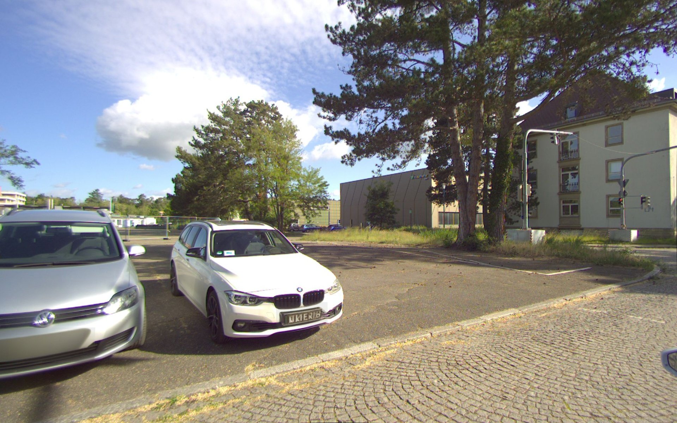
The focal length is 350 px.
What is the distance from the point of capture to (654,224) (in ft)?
106

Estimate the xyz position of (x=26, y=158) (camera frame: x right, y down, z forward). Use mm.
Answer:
(-11061, -1887, 12212)

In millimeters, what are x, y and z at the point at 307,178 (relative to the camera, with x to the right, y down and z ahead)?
(-4033, -4118, 42328)

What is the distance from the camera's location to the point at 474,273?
9.38 metres

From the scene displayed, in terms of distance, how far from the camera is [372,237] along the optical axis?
2283 cm

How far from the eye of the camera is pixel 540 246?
15.5 meters

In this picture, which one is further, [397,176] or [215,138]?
[397,176]

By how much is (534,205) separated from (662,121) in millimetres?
13633

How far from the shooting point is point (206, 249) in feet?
17.0

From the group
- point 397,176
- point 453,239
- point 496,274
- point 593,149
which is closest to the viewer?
point 496,274

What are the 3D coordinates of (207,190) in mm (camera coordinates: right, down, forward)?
(-16504, -2732, 42781)

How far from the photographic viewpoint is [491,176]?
662 inches

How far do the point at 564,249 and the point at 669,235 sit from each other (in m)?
25.3

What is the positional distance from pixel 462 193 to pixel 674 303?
1107 centimetres

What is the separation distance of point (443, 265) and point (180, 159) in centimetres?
4296

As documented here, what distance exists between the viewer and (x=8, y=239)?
5.41m

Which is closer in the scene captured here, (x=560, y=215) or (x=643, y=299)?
(x=643, y=299)

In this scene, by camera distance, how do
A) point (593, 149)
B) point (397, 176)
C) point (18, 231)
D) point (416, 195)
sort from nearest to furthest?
point (18, 231), point (593, 149), point (416, 195), point (397, 176)

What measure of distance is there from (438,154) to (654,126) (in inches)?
826

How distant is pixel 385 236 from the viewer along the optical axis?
22863mm

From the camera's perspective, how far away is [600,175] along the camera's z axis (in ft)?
118

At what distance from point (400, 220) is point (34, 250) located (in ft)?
180

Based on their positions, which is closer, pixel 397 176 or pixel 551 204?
pixel 551 204
